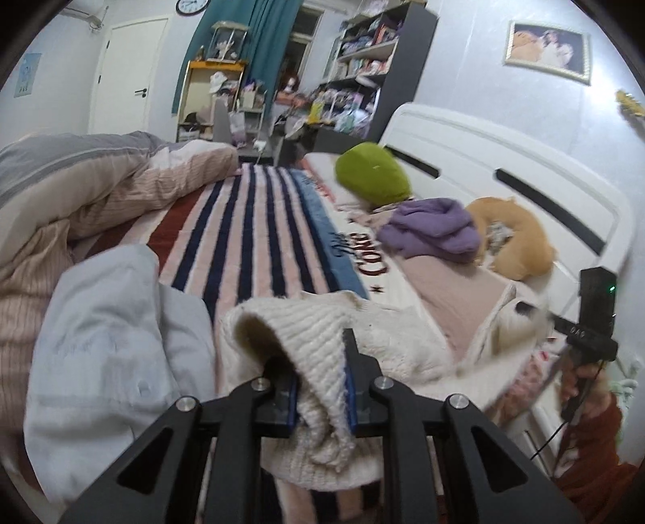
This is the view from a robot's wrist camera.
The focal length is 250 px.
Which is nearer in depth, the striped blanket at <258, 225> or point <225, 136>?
The striped blanket at <258, 225>.
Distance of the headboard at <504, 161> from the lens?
Around 70 cm.
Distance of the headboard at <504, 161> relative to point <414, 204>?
Around 48 cm.
